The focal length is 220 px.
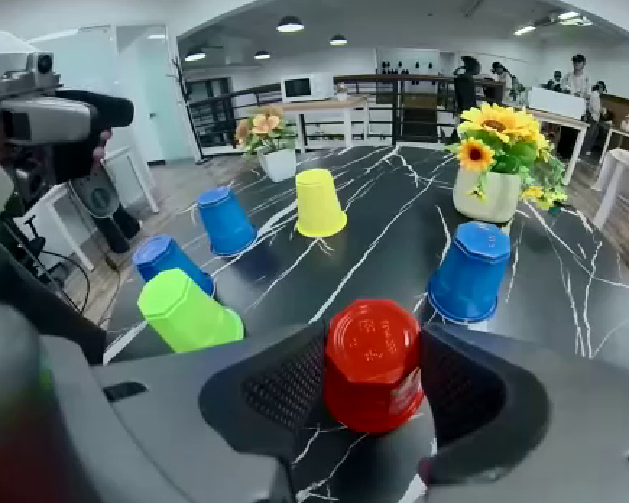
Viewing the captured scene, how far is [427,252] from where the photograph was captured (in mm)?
247

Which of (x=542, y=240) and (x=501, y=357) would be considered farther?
(x=542, y=240)

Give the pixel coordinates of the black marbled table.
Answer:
(584,276)

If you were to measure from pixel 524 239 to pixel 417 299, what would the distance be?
19.8 cm

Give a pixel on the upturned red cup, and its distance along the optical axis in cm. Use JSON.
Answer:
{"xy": [373, 363], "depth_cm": 10.7}

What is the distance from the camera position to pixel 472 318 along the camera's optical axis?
166 millimetres

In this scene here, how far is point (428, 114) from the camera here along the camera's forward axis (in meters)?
2.590

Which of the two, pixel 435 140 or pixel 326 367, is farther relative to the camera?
pixel 435 140

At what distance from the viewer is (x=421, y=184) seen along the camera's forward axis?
14.69 inches

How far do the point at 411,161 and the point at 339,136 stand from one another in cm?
298.7

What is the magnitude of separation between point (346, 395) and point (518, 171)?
315 mm

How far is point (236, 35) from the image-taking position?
3414mm

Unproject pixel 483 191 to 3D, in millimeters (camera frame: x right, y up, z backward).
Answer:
(201, 69, -204)

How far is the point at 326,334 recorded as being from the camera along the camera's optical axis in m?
0.117

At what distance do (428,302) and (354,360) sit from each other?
128 millimetres

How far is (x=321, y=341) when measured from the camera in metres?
0.114

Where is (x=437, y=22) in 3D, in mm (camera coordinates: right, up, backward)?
(2085, 4413, -2346)

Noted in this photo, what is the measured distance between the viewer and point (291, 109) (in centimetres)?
166.4

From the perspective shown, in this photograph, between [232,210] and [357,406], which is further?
[232,210]
